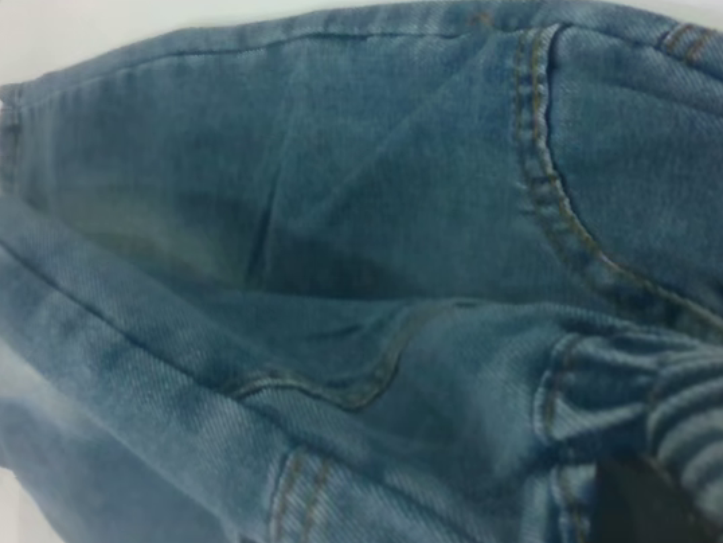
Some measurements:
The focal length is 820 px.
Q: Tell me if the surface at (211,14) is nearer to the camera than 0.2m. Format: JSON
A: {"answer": false}
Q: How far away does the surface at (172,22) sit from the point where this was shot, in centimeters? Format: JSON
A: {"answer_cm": 37.8}
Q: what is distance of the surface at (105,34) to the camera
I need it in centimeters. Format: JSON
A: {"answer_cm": 42.1}
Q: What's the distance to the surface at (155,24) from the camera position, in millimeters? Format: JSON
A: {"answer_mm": 388}
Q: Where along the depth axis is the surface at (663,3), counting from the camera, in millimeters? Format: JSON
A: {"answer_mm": 216}
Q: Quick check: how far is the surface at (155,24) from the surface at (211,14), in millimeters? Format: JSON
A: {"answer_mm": 46}
